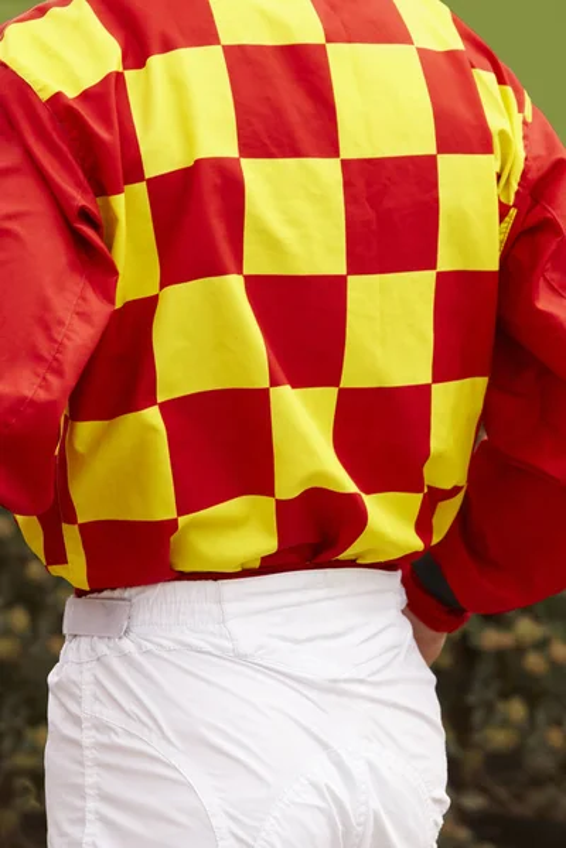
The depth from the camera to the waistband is 1.72 metres.
